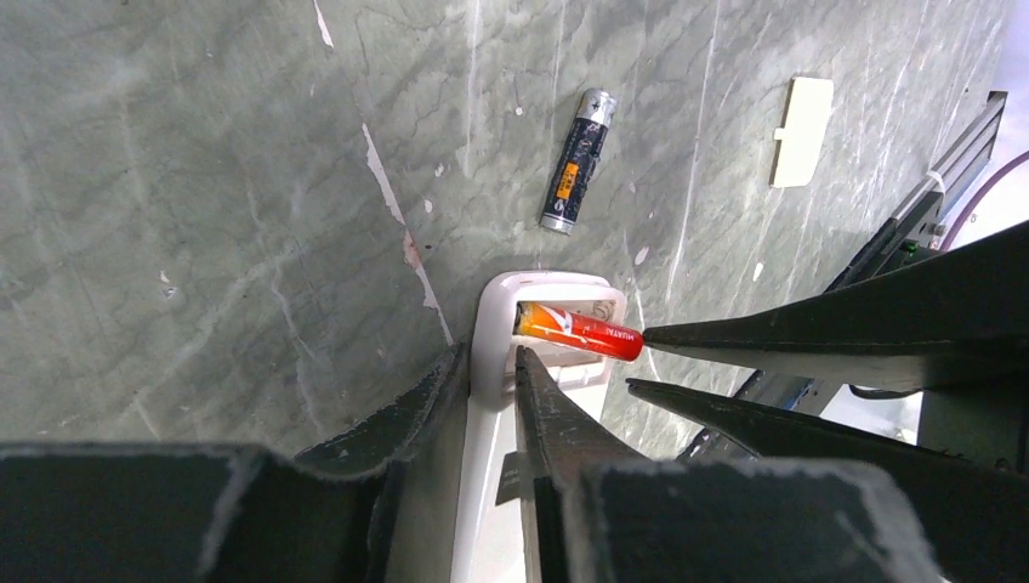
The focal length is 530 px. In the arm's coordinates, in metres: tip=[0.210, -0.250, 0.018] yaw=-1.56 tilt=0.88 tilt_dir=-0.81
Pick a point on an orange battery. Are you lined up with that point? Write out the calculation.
Orange battery: at (545, 322)
Spot straight below the gripper: (491, 356)
Error right in the picture ≈ 0.015 m
Error up in the picture ≈ 0.009 m
Picture right, in the arm's axes = (cos(yaw), sin(yaw)) = (cos(-1.56), sin(-1.56)) = (0.011, -1.000)
Picture up, in the arm's axes = (-sin(yaw), cos(yaw)) = (1.000, 0.011)
Move = error right × picture right + error up × picture up = 0.015 × (0.011, -1.000) + 0.009 × (1.000, 0.011) = (0.009, -0.015) m
Target = tip + move = (0.210, -0.250) + (0.009, -0.015) = (0.219, -0.265) m
Distance to move = √(0.009² + (-0.015)²) = 0.017 m
Lined up (within 0.02 m)? 0.017 < 0.02, so yes
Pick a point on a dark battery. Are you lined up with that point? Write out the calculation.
Dark battery: at (580, 154)
Spot straight below the gripper: (491, 356)
Error right in the picture ≈ 0.031 m
Error up in the picture ≈ 0.055 m
Picture right, in the arm's axes = (cos(yaw), sin(yaw)) = (cos(-1.56), sin(-1.56)) = (0.011, -1.000)
Picture up, in the arm's axes = (-sin(yaw), cos(yaw)) = (1.000, 0.011)
Move = error right × picture right + error up × picture up = 0.031 × (0.011, -1.000) + 0.055 × (1.000, 0.011) = (0.055, -0.030) m
Target = tip + move = (0.210, -0.250) + (0.055, -0.030) = (0.265, -0.280) m
Distance to move = √(0.055² + (-0.030)²) = 0.063 m
Lined up (within 0.02 m)? 0.063 ≥ 0.02, so no
